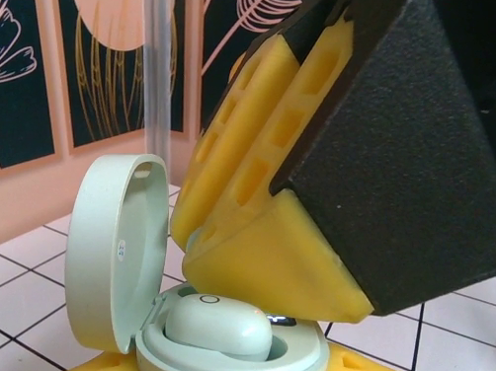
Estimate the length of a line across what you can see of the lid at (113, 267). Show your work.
Actual size ≈ 3.8 cm
Opposite edges: (104, 349), (127, 155)
Size in the image = √((127 - 104)² + (349 - 155)²) = 195 px
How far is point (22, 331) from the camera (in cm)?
44.8
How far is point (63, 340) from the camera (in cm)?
43.9
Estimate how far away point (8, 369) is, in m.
0.398
